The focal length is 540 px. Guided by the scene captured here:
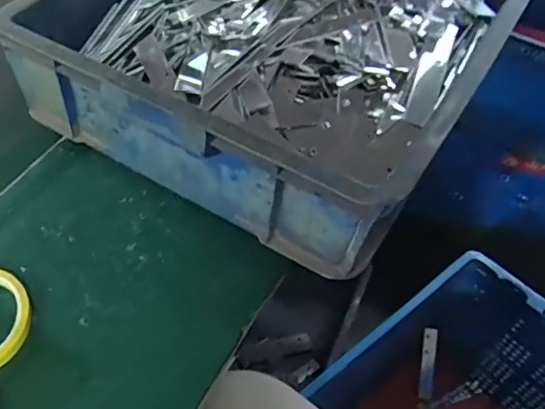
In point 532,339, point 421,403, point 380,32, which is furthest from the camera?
point 421,403

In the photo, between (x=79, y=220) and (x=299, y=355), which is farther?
(x=299, y=355)

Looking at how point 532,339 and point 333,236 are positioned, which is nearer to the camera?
point 333,236

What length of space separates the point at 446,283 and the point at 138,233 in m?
0.790

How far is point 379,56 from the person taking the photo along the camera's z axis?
0.603 metres

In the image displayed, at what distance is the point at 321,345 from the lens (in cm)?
129.8

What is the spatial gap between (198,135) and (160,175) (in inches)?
4.54

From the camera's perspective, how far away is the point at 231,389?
2.097 ft

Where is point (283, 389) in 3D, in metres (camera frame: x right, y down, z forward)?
(0.011, 0.221, 0.658)

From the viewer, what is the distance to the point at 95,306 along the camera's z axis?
1.525 ft

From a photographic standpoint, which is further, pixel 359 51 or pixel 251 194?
pixel 359 51

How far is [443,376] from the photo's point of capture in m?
1.230

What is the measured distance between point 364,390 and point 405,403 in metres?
0.092

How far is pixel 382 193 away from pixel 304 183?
0.056m

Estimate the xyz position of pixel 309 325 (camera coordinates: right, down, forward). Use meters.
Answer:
(0.082, 0.282, 1.292)

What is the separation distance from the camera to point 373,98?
64.7cm

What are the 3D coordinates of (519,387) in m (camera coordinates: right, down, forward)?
(0.467, 0.352, 1.128)

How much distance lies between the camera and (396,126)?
1.730ft

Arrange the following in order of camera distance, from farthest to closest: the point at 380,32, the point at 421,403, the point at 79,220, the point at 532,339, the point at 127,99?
the point at 421,403
the point at 532,339
the point at 380,32
the point at 79,220
the point at 127,99

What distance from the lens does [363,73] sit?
0.598 m

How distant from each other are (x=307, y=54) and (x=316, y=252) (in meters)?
0.231

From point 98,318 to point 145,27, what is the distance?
1.117ft

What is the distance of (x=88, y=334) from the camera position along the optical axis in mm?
448
